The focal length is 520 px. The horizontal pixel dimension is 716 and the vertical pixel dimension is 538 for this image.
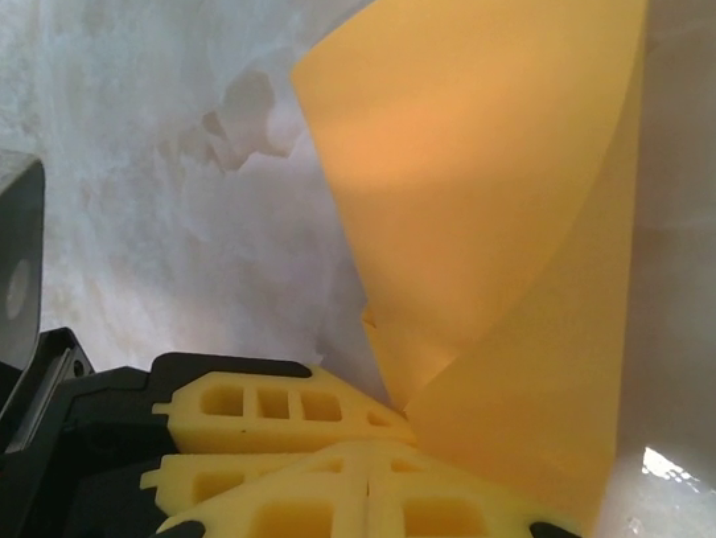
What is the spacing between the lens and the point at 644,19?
7.9 cm

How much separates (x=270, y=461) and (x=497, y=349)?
51 mm

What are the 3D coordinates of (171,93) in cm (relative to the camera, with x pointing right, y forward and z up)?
(-6.6, 18.4, 6.2)

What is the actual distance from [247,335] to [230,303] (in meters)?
0.013

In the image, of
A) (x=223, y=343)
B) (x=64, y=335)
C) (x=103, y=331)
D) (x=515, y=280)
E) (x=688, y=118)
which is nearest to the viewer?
(x=688, y=118)

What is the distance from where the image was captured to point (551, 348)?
0.311ft

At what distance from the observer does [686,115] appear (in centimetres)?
7.8

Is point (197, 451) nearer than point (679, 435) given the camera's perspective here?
No

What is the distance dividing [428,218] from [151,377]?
0.237ft

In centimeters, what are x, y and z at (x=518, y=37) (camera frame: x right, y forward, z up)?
(2.8, 8.9, 4.0)

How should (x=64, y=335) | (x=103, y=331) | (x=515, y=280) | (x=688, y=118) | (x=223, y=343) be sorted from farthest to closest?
(x=103, y=331), (x=223, y=343), (x=64, y=335), (x=515, y=280), (x=688, y=118)

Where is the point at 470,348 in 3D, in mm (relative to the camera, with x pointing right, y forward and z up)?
(23, 107, -16)

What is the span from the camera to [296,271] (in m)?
0.153

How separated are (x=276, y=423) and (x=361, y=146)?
6.5 cm

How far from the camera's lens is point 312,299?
0.151 meters

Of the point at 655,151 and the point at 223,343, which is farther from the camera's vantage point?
the point at 223,343

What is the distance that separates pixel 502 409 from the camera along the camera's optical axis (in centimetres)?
10.1

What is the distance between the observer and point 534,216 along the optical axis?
94 millimetres

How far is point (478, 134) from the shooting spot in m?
0.098

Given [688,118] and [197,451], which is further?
[197,451]

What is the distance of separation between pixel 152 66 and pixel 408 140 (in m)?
0.127

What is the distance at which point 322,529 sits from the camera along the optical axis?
0.233 feet

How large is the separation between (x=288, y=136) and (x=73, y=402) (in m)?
0.084
